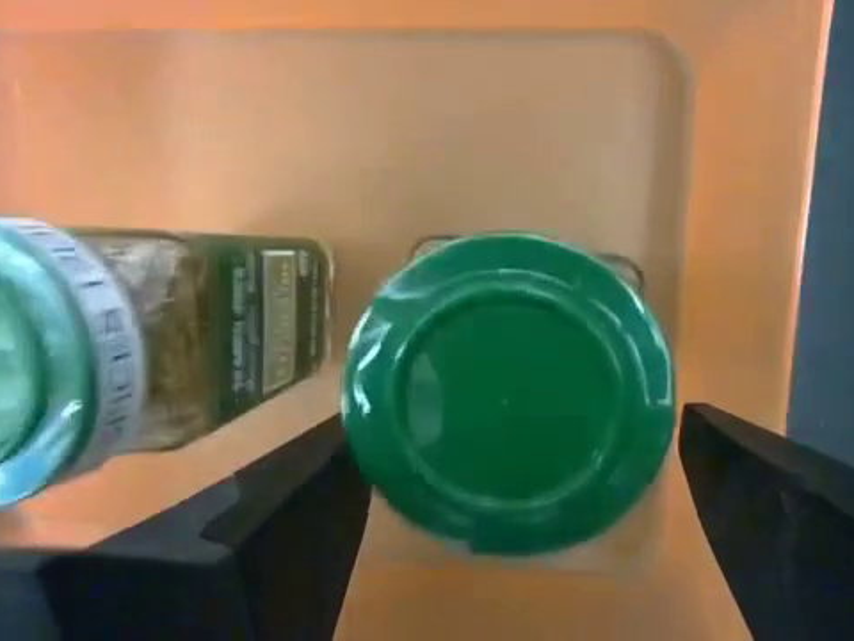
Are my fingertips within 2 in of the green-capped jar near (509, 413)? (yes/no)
Yes
